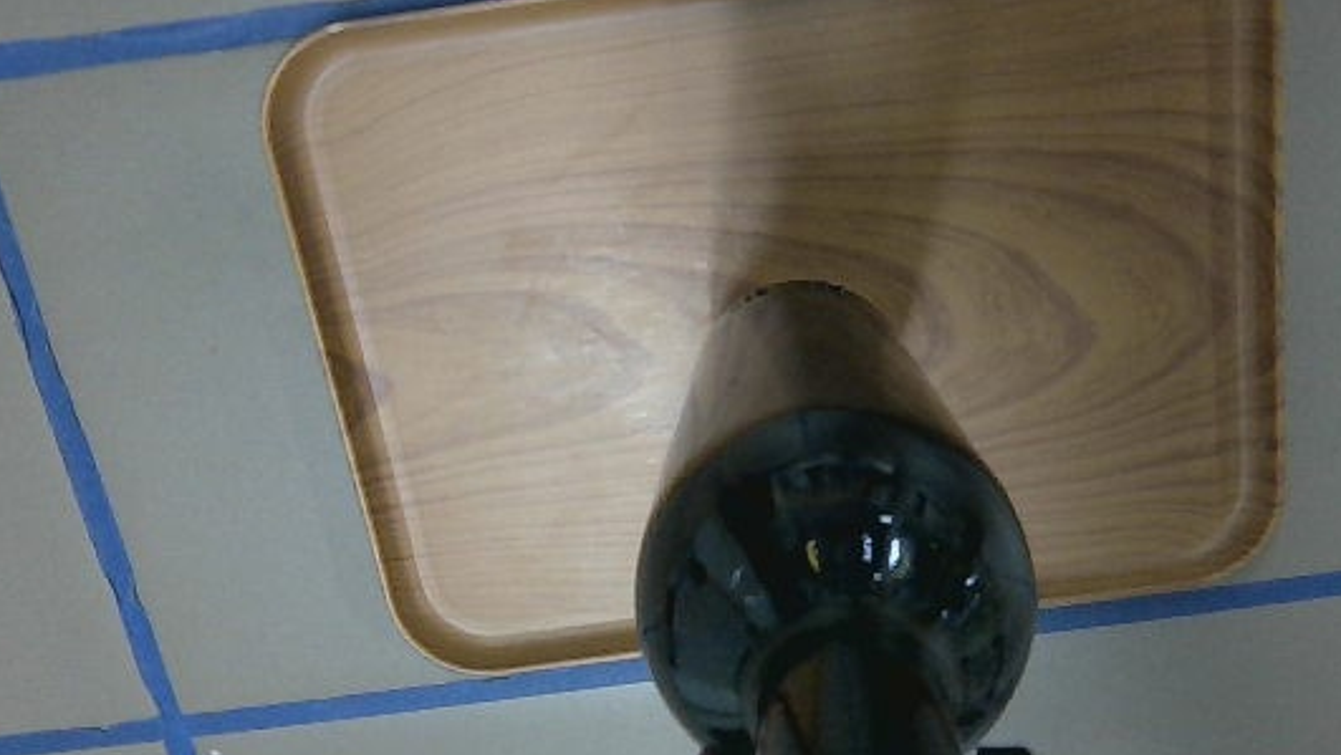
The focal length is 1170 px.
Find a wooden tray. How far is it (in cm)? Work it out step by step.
Pixel: (1006, 130)
Edge pixels: (328, 360), (1274, 232)
Size in pixels = sqrt((1274 - 328)^2 + (360 - 232)^2) = 955 px
Actual size: about 31.2 cm
Depth = focal length * actual size / size in pixels = 1170 * 31.2 / 955 = 38.2 cm
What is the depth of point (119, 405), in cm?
39.3
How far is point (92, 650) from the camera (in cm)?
42.2
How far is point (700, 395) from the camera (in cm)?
28.4
